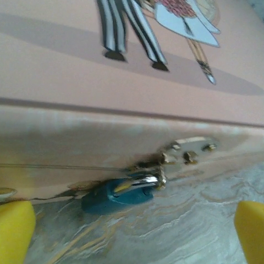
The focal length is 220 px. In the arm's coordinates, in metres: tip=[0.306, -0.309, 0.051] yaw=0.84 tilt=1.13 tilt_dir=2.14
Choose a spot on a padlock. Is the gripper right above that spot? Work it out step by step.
Padlock: at (120, 193)
Where the gripper would land: (102, 227)
Error right in the image ~ -0.010 m (as if seen from straight overhead; perspective puts the point's pixel right of the landing spot)
Error up in the image ~ 0.006 m
Image right, in the arm's axes = (cos(yaw), sin(yaw)) = (cos(0.84), sin(0.84)) = (0.667, 0.745)
Image up, in the arm's axes = (-sin(yaw), cos(yaw)) = (-0.745, 0.667)
Move = error right * image right + error up * image up = -0.010 * (0.667, 0.745) + 0.006 * (-0.745, 0.667) = (-0.011, -0.003) m
Target = tip + move = (0.306, -0.309) + (-0.011, -0.003) = (0.295, -0.312) m
Distance to move = sqrt((-0.011)**2 + (-0.003)**2) = 0.011 m
Lined up (within 0.02 m)? 0.011 < 0.02, so yes
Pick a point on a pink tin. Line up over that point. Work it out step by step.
Pink tin: at (117, 93)
Where the gripper would land: (102, 227)
Error right in the image ~ -0.033 m (as if seen from straight overhead; perspective puts the point's pixel right of the landing spot)
Error up in the image ~ 0.012 m
Image right, in the arm's axes = (cos(yaw), sin(yaw)) = (cos(0.84), sin(0.84)) = (0.667, 0.745)
Image up, in the arm's axes = (-sin(yaw), cos(yaw)) = (-0.745, 0.667)
Move = error right * image right + error up * image up = -0.033 * (0.667, 0.745) + 0.012 * (-0.745, 0.667) = (-0.031, -0.017) m
Target = tip + move = (0.306, -0.309) + (-0.031, -0.017) = (0.275, -0.326) m
Distance to move = sqrt((-0.031)**2 + (-0.017)**2) = 0.035 m
Lined up to begin with (within 0.02 m)? 0.035 >= 0.02, so no
